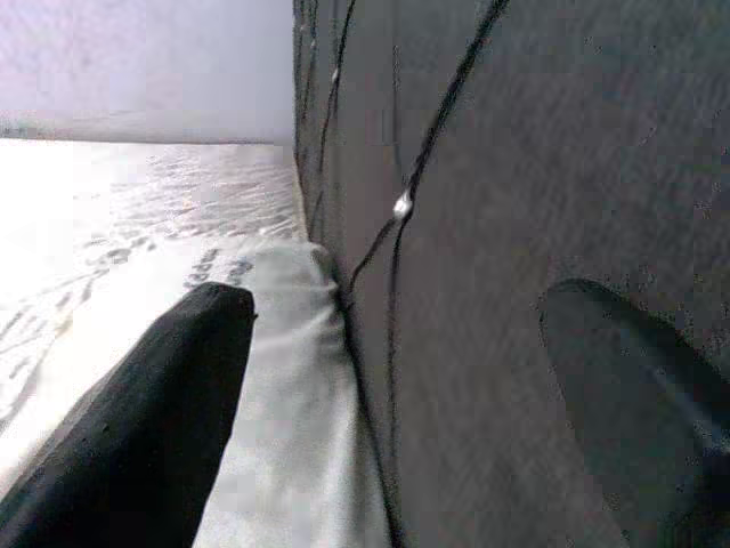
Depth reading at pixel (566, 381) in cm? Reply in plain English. The camera is 9.3 cm from pixel (566, 381).
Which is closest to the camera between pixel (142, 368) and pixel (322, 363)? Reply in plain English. I'd say pixel (142, 368).
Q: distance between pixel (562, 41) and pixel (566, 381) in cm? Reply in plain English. Somewhere around 8.7 cm.
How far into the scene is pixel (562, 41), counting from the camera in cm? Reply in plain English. Looks like 12.1 cm.
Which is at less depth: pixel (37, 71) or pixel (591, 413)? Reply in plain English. Pixel (591, 413) is nearer.
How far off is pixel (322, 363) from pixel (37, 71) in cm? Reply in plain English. They're about 120.9 cm apart.
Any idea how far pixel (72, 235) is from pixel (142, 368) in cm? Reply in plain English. About 92.1 cm.
